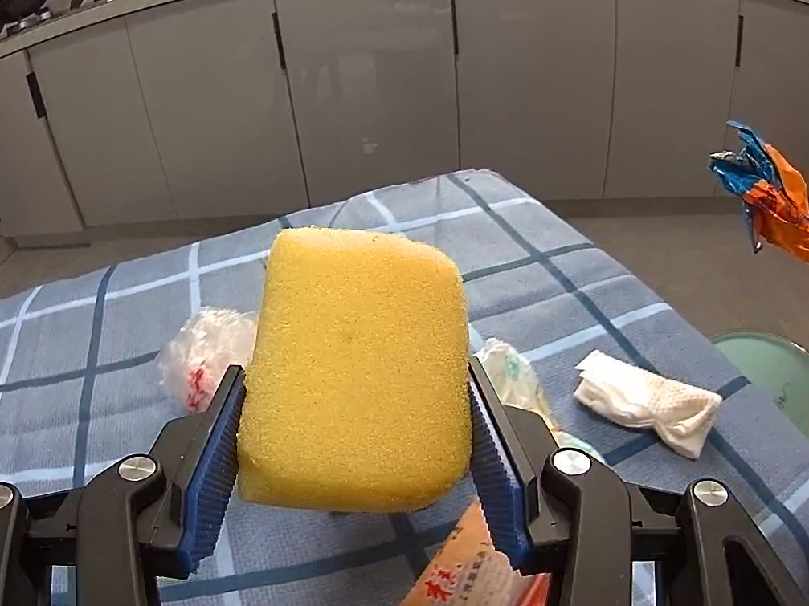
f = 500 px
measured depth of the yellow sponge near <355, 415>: 0.099 m
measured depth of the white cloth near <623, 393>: 0.279 m
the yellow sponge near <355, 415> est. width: 0.048 m
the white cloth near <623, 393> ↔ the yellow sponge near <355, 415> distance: 0.262 m
